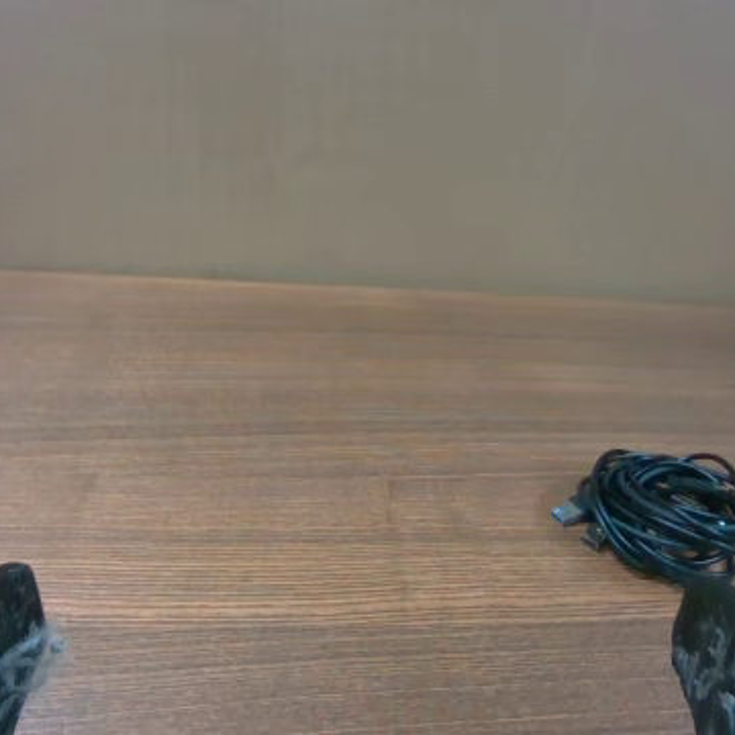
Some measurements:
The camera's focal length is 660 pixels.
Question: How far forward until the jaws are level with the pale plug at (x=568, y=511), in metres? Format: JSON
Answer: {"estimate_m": 0.228}

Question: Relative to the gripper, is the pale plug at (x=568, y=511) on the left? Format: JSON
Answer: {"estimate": false}

